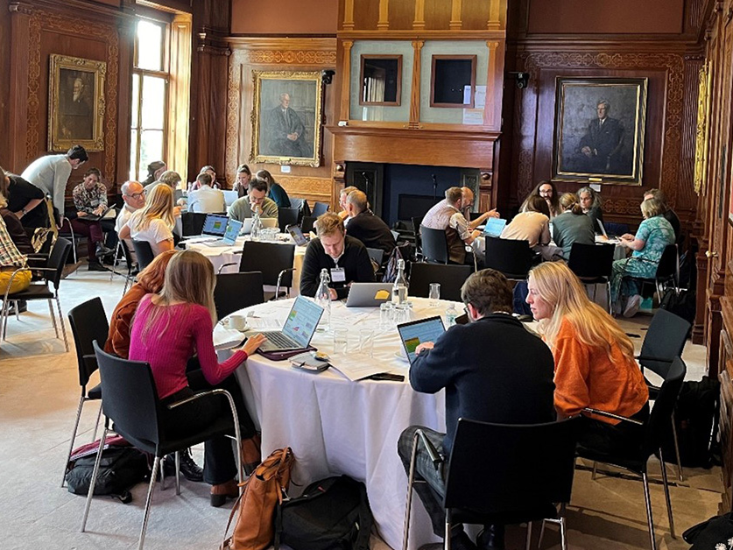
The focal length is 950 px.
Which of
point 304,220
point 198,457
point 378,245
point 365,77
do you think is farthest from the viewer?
point 365,77

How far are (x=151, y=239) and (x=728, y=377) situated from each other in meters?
4.51

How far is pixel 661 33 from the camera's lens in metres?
12.0

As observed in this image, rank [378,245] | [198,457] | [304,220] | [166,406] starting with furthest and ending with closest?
[304,220]
[378,245]
[198,457]
[166,406]

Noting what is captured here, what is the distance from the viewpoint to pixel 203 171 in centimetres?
1212

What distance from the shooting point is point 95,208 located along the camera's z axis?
1181 cm

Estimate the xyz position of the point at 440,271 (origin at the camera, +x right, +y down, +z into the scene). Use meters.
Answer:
(0.49, -0.03, 6.34)

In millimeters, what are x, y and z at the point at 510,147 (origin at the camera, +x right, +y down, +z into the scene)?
(1973, -1750, 12925)

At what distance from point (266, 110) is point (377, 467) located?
1114 centimetres

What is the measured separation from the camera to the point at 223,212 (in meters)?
11.4

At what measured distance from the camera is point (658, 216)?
9.22 m

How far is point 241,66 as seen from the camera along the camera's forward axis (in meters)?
14.6

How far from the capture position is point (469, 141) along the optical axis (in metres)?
12.5

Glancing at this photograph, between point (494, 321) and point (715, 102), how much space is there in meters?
5.97

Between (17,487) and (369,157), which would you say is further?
(369,157)

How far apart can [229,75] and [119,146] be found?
8.51 ft

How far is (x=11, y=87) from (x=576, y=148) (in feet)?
23.2

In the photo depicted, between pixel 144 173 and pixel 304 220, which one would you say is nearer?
pixel 304 220

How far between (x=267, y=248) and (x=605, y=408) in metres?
3.84

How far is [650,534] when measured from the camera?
405cm

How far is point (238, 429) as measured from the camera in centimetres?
408

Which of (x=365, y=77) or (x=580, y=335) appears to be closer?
(x=580, y=335)

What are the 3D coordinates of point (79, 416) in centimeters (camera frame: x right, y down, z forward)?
(-136, 67, 452)
